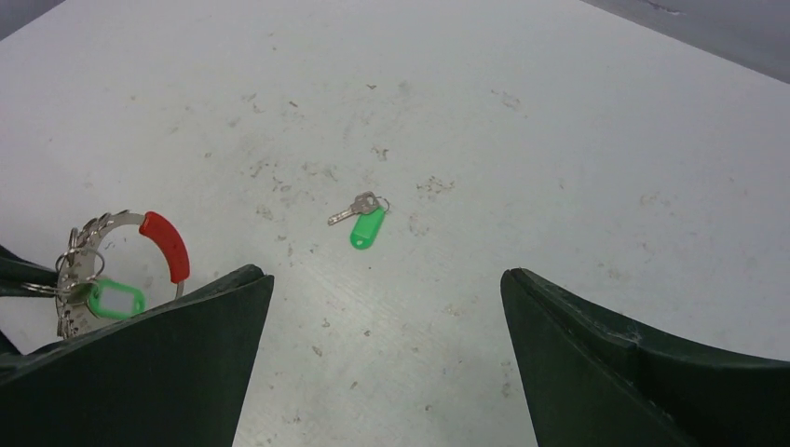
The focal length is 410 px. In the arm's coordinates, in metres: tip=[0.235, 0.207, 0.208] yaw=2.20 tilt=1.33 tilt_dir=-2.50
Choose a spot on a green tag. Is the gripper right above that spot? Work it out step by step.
Green tag: pixel (369, 223)
Going straight down, the gripper lands at: (398, 354)
Gap right in the picture ≈ -0.026 m
Gap up in the picture ≈ 0.122 m
Picture right, in the arm's axes = (cos(yaw), sin(yaw)) = (cos(2.20), sin(2.20)) = (-0.589, 0.808)
Picture up, in the arm's axes = (-sin(yaw), cos(yaw)) = (-0.808, -0.589)
Move = gap right × picture right + gap up × picture up = -0.026 × (-0.589, 0.808) + 0.122 × (-0.808, -0.589) = (-0.083, -0.093) m
Goal = tip + move = (0.235, 0.207) + (-0.083, -0.093) = (0.152, 0.114) m
Distance to move = √((-0.083)² + (-0.093)²) = 0.125 m
Lined up (within 0.02 m)? 0.125 ≥ 0.02, so no
